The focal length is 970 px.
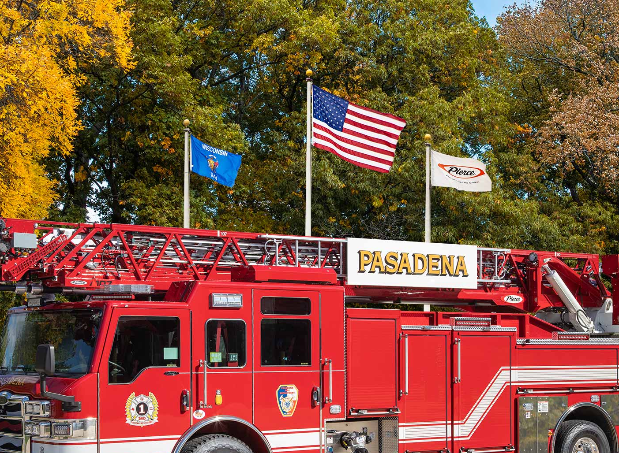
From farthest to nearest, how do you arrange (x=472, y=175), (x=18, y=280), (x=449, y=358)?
(x=472, y=175) > (x=449, y=358) > (x=18, y=280)

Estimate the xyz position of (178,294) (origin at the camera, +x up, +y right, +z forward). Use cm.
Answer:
(-74, -142, 1053)

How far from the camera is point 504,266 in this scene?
1411cm

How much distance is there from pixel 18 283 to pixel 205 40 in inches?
880

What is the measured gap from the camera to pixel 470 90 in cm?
3374

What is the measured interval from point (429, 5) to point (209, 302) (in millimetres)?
25332

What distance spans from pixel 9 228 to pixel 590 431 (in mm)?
8376

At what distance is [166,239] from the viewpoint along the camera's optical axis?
436 inches

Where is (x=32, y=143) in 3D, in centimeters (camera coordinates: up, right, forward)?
(194, -649, 2285)

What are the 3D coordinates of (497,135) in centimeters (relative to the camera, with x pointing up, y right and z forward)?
(326, 668, 3486)

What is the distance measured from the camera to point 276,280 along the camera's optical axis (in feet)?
36.5

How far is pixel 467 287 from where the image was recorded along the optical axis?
13389 mm

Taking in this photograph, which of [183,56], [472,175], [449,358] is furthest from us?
[183,56]

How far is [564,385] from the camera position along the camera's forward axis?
1346 cm

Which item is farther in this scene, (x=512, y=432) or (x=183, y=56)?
(x=183, y=56)

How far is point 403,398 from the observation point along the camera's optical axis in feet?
38.9

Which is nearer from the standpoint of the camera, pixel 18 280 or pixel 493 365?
pixel 18 280

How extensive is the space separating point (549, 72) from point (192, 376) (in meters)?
34.2

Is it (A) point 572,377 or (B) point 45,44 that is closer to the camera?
(A) point 572,377

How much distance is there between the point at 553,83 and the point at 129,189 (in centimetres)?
2050

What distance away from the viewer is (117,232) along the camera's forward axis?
10697mm

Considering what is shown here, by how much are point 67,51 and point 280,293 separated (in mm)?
14916

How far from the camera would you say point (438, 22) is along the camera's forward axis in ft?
115
